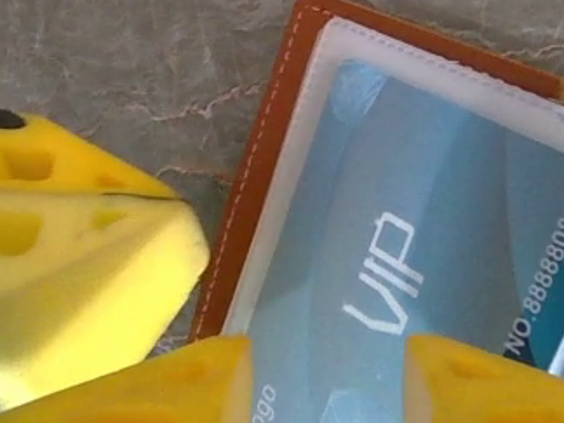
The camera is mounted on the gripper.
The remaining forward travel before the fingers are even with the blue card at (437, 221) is 0.024 meters.
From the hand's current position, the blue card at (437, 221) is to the right.
